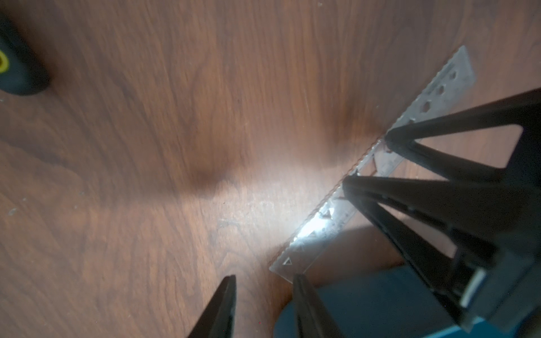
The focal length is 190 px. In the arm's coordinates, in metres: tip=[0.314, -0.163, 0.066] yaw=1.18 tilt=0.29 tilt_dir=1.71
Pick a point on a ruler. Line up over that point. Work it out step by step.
Ruler: pixel (453, 80)
Spot straight below the gripper: (250, 219)
Offset right in the image: about 0.162 m
Offset up in the image: about 0.094 m
Image right, in the arm's axes = (cos(yaw), sin(yaw)) = (cos(1.18), sin(1.18)) = (0.381, 0.925)
Image up, in the arm's axes = (-sin(yaw), cos(yaw)) = (-0.925, 0.381)
Move = offset right * image right + offset up * image up = 0.162 * (0.381, 0.925) + 0.094 * (-0.925, 0.381) = (-0.025, 0.186) m
Goal = tip + move = (0.314, -0.163) + (-0.025, 0.186) = (0.289, 0.023) m
Length of the move = sqrt((-0.025)^2 + 0.186^2) = 0.188 m
Already lined up (within 0.02 m)? 0.188 >= 0.02, so no
